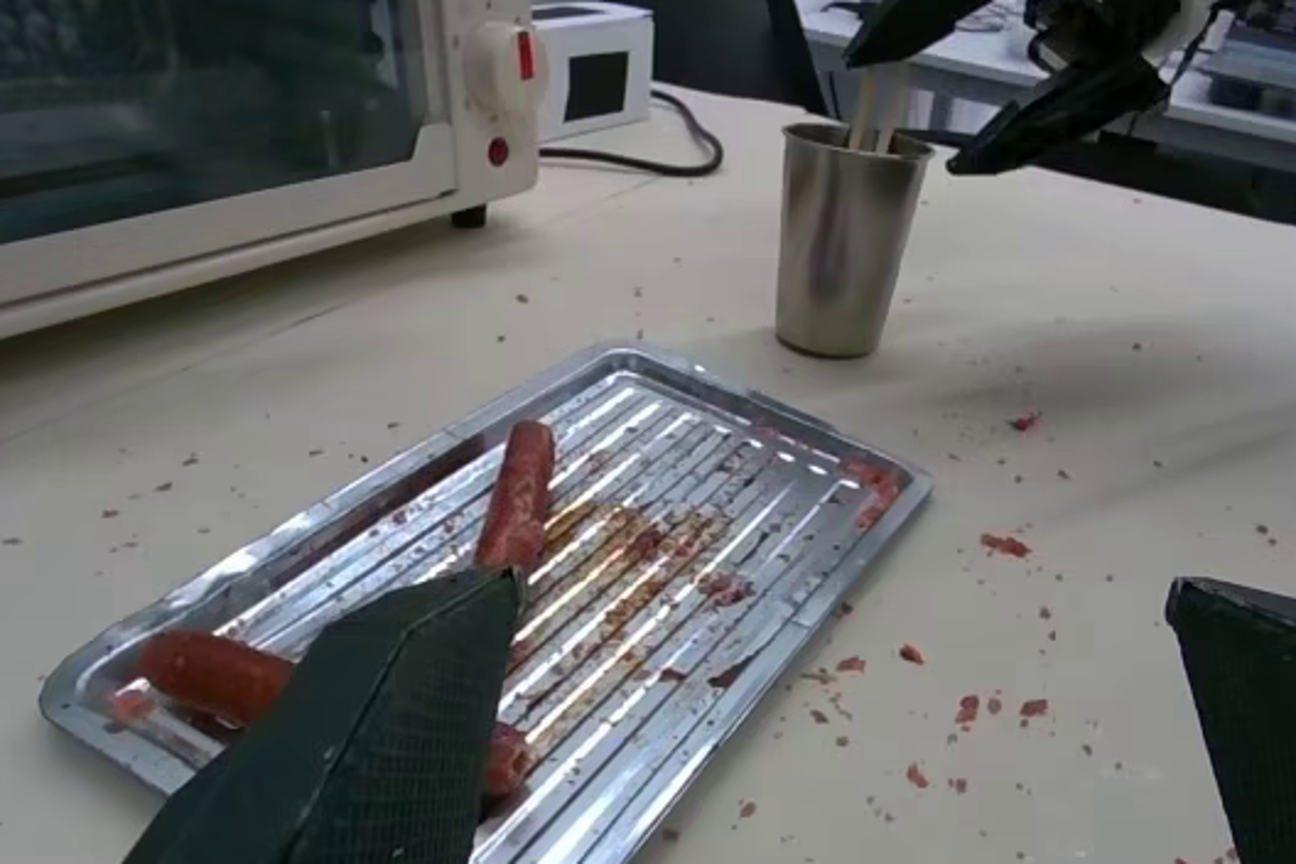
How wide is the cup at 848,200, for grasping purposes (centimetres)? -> 5.0 cm.
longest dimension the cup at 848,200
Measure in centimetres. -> 8.7 cm.
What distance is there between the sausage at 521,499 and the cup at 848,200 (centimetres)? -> 18.2 cm.
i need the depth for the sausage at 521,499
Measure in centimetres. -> 28.1 cm.
